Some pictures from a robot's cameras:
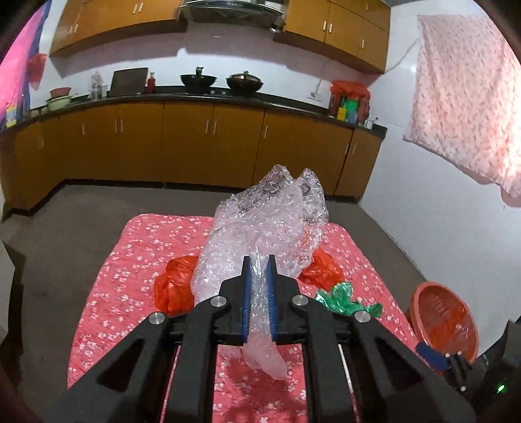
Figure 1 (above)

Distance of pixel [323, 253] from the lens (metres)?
Somewhere near 0.34m.
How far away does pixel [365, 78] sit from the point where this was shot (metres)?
The camera is 1.70m from pixel [365, 78].
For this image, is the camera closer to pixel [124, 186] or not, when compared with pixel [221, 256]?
no
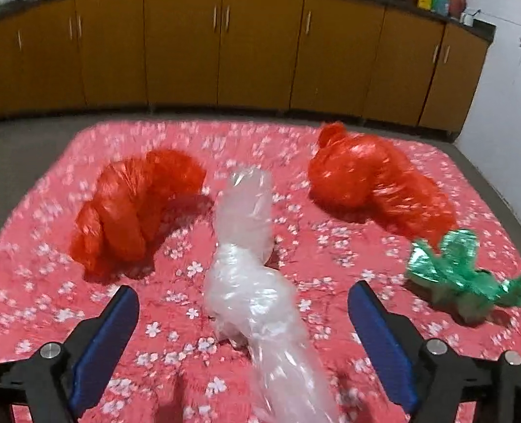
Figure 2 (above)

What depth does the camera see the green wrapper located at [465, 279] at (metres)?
The camera is 0.18m from the green wrapper located at [465, 279].
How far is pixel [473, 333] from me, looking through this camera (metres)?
I'd estimate 0.18m.
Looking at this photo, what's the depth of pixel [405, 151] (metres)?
I'd say 0.39m.
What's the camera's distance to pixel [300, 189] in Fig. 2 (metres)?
Close to 0.30m.
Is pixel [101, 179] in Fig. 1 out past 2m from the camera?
no
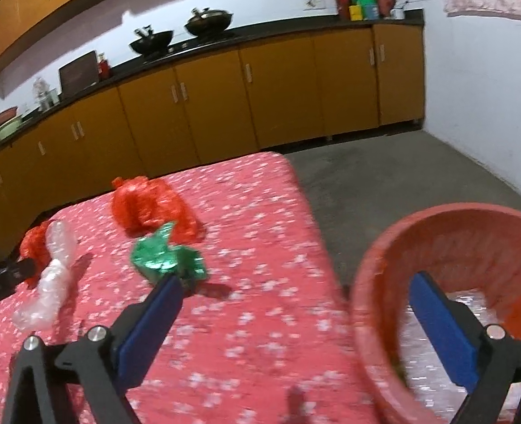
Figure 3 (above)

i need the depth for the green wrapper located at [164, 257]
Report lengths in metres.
Around 0.25m.
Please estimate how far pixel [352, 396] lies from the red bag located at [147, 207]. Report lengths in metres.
roughly 0.31m
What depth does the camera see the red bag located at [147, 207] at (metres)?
The depth is 0.34m.
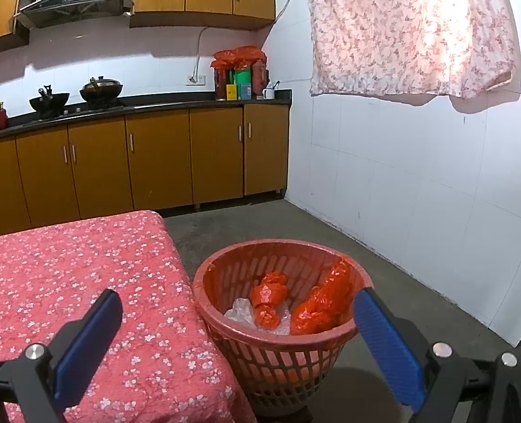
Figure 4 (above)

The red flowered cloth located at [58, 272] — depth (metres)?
Its depth is about 0.40m.
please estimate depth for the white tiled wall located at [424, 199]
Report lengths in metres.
Around 1.15m.
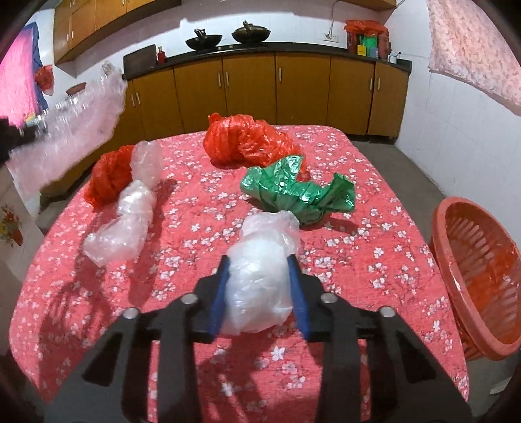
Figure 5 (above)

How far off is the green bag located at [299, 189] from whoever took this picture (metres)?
Maybe 0.18m.
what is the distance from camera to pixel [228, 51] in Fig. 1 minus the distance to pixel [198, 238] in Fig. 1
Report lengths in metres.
1.06m behind.
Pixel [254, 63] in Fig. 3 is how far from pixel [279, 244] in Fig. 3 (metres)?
~1.38m
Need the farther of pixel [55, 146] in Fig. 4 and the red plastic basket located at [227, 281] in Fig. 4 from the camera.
Pixel [55, 146] in Fig. 4 is farther.
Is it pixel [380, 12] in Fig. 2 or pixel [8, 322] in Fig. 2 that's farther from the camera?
Pixel [380, 12] in Fig. 2 is further.
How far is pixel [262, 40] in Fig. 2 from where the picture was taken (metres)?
I'd say 1.27m.
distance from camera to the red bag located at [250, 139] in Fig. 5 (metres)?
0.25m.
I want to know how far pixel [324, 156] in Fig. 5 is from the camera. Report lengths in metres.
Roughly 0.29m.
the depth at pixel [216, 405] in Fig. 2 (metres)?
0.14m from the camera.
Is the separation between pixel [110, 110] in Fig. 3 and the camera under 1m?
no
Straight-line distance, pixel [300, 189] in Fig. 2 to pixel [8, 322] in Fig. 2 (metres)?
Just about 0.29m.
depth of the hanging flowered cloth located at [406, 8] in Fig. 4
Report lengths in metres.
0.95m or so.
